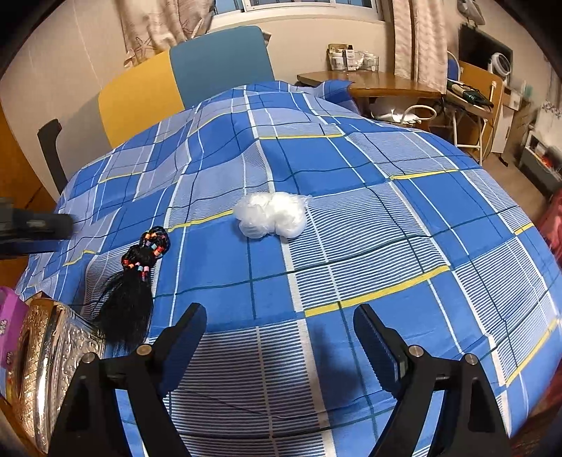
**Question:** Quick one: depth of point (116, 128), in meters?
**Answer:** 0.619 meters, roughly.

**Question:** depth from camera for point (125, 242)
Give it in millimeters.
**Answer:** The camera is 300 millimeters from point (125, 242).

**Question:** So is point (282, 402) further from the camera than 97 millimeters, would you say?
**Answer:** Yes

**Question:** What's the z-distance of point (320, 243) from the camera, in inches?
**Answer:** 9.2 inches.

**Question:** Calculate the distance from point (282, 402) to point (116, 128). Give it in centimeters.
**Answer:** It comes to 104.9 centimeters.

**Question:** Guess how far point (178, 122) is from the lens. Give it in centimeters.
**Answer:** It's roughly 60.1 centimeters from the lens.

